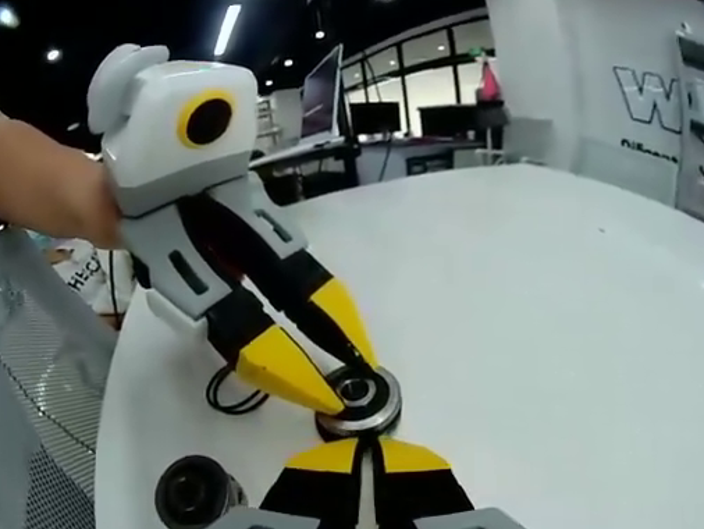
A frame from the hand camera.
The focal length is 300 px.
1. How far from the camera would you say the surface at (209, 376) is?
Maybe 17.3 cm.
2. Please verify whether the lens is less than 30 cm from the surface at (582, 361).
yes
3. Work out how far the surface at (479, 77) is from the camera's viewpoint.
Somewhere near 258.6 cm.
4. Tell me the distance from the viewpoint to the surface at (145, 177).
Its depth is about 8.4 cm.
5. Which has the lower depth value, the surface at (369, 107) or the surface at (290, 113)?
The surface at (369, 107) is closer.
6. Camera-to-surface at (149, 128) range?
Approximately 7.5 cm.
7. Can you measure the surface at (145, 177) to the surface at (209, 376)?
Estimated: 14.1 cm.
